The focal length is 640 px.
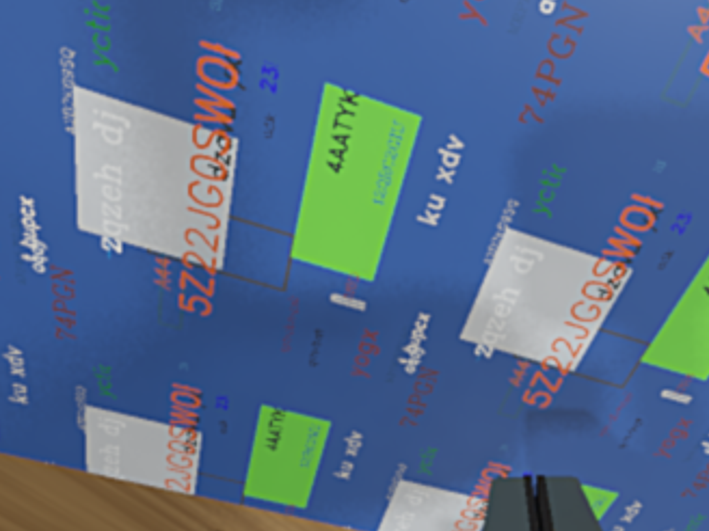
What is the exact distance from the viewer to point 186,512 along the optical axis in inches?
8.81

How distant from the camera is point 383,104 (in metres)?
0.112

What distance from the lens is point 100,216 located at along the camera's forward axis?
0.437ft

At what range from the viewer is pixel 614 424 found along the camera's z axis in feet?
0.456

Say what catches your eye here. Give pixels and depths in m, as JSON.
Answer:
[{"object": "book", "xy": [463, 201], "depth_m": 0.118}]

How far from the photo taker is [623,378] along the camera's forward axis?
0.433 ft

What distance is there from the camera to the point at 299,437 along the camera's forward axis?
0.513ft

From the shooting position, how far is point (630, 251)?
0.383ft

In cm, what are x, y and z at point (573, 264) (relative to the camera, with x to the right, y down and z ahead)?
(4.2, 0.0, 12.0)

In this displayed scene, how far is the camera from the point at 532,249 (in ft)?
0.395

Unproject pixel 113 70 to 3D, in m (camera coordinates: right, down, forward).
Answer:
(-0.037, -0.030, 0.118)
